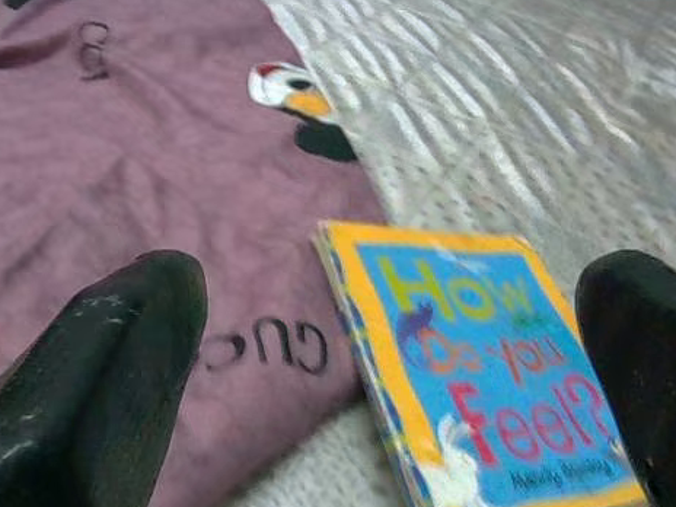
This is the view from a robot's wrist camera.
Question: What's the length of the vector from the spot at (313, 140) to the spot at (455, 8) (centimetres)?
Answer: About 37.9 centimetres

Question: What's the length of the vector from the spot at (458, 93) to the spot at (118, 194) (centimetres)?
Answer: About 36.1 centimetres

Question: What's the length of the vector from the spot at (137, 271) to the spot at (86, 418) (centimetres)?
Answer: About 3.0 centimetres

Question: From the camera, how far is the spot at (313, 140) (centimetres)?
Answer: About 43.6 centimetres

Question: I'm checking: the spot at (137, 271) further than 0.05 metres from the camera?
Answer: Yes

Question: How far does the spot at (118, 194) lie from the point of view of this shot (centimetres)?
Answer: About 30.7 centimetres

